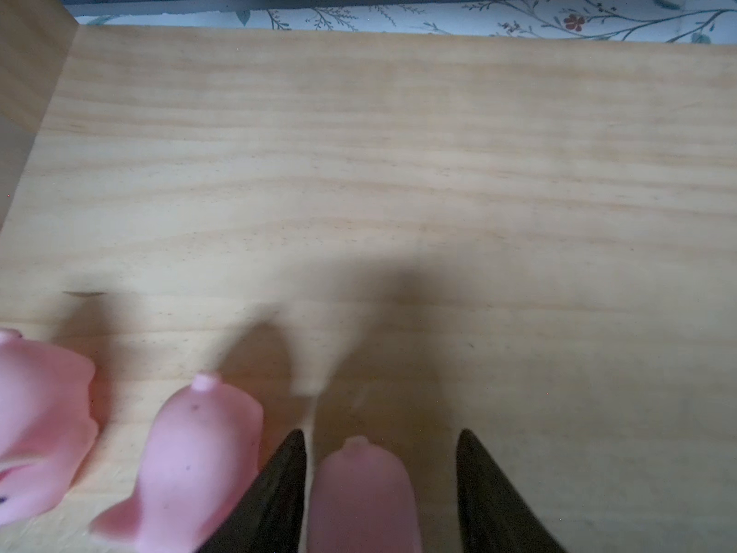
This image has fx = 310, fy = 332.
**Which of the spot at pixel (280,26) and the spot at pixel (317,107) is at the front, depth-wise?**
spot at pixel (317,107)

**Which of the spot at pixel (275,497) and the spot at pixel (187,54) is at the front, depth-wise?**
spot at pixel (275,497)

**Guess how far the spot at pixel (240,136) is from the lens. In centimeters, please. Digits only.**
13.5

